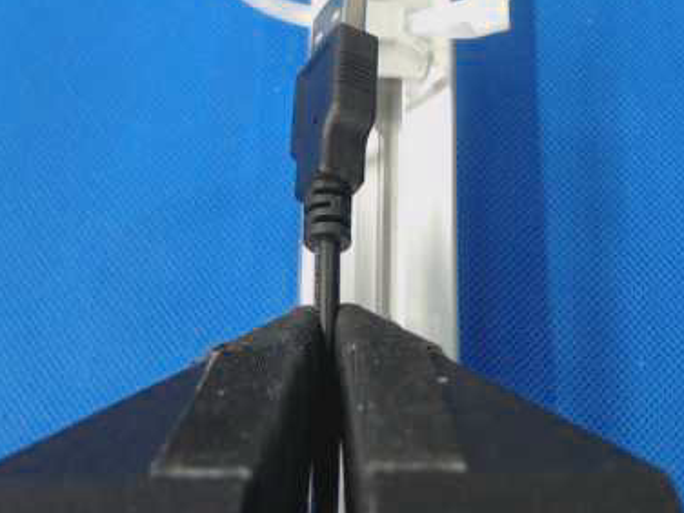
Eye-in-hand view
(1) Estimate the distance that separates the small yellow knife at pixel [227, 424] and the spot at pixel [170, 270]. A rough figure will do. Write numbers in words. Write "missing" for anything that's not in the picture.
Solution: missing
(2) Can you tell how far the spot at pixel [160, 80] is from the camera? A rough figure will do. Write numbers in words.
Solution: Two hundred sixty-two millimetres.
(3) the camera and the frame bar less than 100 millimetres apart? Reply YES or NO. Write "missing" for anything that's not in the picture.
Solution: NO.
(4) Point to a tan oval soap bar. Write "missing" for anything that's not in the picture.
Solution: missing
